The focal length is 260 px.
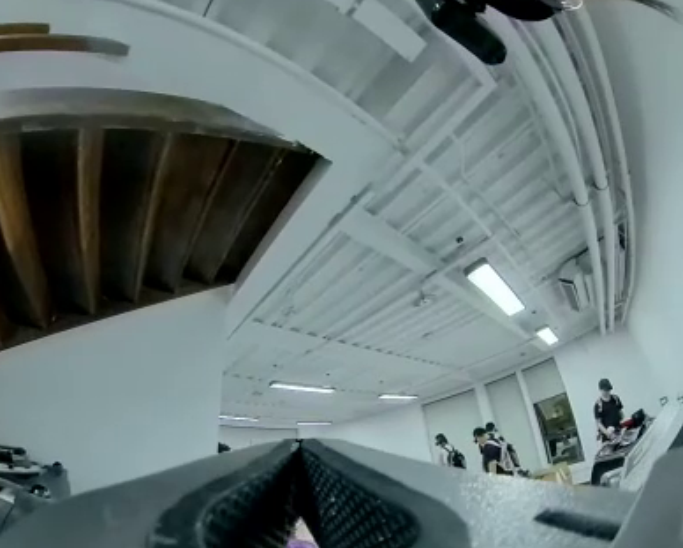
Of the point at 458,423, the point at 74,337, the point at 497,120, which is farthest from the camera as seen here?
the point at 458,423

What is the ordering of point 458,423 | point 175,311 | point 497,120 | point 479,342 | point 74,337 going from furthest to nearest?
point 458,423, point 479,342, point 175,311, point 497,120, point 74,337

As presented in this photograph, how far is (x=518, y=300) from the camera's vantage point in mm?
2388

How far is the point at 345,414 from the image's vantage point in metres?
6.113

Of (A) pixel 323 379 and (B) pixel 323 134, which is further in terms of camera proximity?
(A) pixel 323 379

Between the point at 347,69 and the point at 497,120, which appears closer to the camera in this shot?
the point at 347,69

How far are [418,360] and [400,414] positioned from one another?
284.1 cm

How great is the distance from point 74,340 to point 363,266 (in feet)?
7.067

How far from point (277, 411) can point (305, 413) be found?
2.456 feet

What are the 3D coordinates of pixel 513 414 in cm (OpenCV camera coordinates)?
(390.6, 294.3, 503.0)

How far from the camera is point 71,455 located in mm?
738

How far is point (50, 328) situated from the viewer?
0.922 meters

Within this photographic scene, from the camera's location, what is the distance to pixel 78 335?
3.452ft

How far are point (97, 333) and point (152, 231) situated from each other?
735mm

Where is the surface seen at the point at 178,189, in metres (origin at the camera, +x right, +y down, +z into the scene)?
(-0.712, -0.402, 1.043)

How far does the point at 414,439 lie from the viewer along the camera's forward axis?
219.47 inches

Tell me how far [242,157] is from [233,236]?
519mm

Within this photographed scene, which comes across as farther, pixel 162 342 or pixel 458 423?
pixel 458 423

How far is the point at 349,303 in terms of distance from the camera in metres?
2.730

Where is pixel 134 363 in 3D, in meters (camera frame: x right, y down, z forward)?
(-1.241, 0.525, 1.246)

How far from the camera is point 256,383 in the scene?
3.947 metres

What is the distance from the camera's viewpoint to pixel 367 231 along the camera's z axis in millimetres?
1729

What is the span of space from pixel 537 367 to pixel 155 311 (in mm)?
6850
